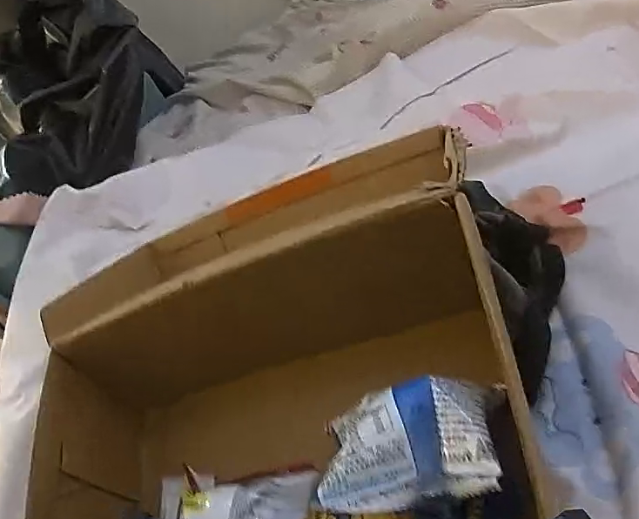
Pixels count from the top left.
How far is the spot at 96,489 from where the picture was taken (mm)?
316 millimeters
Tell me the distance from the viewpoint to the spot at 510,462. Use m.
0.237 meters
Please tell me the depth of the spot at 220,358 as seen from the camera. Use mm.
354 millimeters
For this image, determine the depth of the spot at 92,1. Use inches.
34.8 inches
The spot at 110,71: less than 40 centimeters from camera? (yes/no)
no
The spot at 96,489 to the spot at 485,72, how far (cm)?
63.6 centimeters
